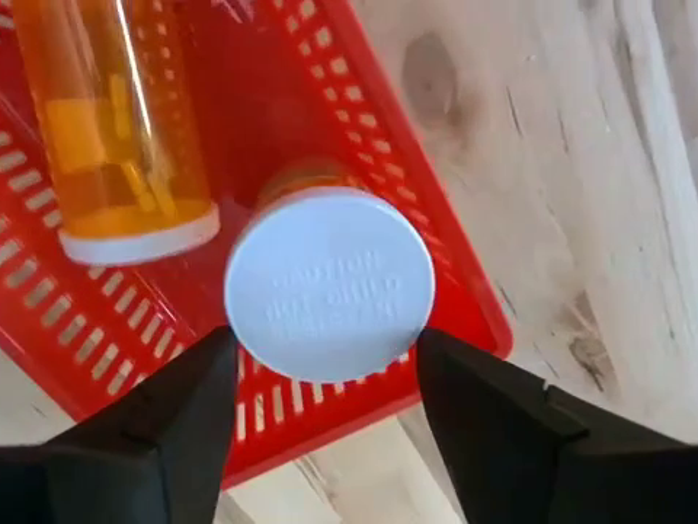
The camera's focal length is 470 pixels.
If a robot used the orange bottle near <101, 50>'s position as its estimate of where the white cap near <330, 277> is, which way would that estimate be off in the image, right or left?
Left.
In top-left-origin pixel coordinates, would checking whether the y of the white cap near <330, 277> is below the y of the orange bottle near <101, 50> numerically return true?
No.
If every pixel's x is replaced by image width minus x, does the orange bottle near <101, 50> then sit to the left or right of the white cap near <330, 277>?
Right.
